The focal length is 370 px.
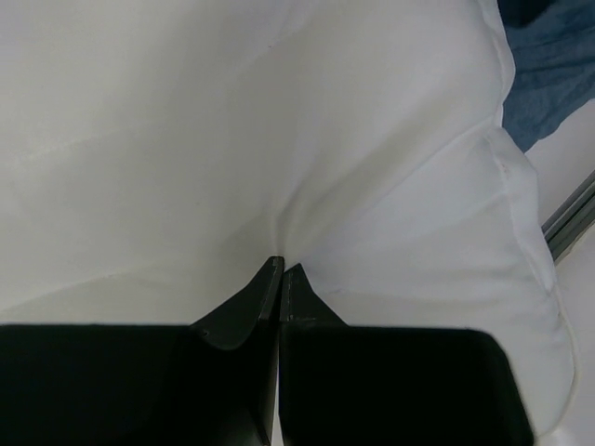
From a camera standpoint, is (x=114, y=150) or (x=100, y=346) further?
(x=114, y=150)

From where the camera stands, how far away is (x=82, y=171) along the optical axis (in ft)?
0.58

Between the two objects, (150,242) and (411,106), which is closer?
(411,106)

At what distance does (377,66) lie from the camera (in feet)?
0.49

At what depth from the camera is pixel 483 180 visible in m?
0.16

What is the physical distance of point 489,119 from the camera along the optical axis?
15.7cm

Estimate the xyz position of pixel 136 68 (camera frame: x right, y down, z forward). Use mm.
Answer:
(-72, -71, 162)

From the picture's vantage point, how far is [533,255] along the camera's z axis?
0.581 feet

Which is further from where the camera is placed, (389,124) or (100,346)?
(389,124)

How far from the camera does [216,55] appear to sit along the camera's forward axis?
0.526 feet

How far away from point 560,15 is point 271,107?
0.871 ft

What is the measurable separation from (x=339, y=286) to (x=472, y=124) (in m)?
0.09

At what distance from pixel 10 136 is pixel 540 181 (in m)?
0.40

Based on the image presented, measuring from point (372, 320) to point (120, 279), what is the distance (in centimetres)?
12.9

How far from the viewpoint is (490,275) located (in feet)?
0.56

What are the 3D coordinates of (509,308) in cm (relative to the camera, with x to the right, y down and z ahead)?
(10.4, 4.0, 17.8)

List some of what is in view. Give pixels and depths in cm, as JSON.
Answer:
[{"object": "pillow", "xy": [280, 121], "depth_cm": 16.0}]

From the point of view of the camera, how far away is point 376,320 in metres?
0.17
